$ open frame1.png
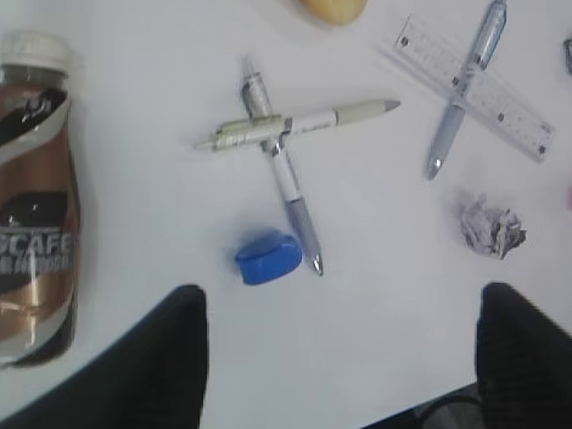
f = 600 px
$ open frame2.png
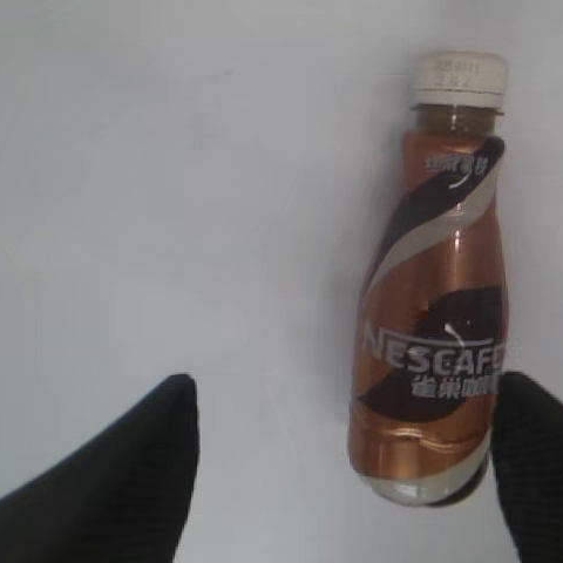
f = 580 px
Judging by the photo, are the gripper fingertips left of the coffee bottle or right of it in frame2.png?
left
